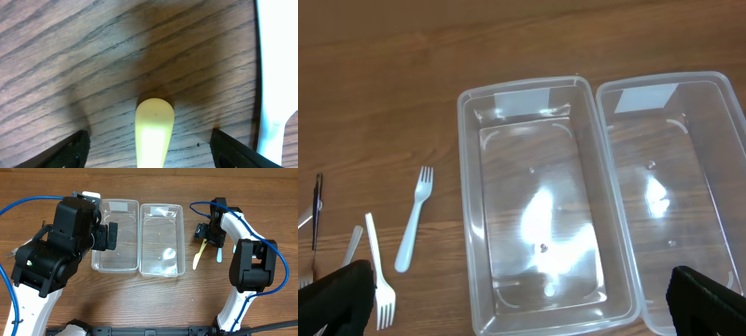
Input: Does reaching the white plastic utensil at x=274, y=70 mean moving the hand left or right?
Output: right
